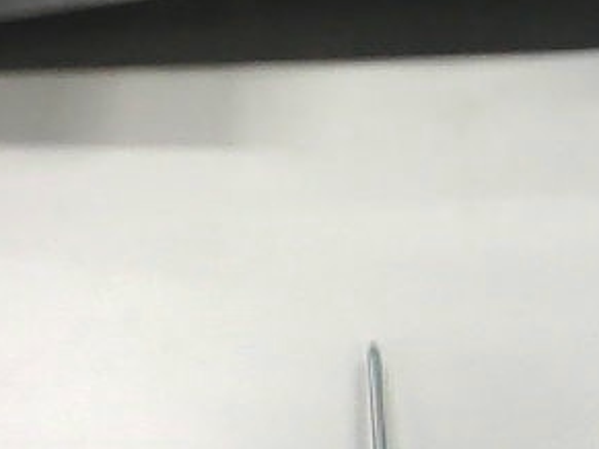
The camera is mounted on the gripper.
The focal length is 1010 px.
By my estimate, the point at (97, 145) is 62.2 cm from the camera.
The depth at the point at (513, 147) is 61.3 cm.
In this image, the depth of the point at (198, 274) is roughly 53.1 cm.
In camera coordinates, the point at (262, 75) has a depth of 68.0 cm.
The z-distance from the camera to the point at (171, 192) is 58.5 cm.
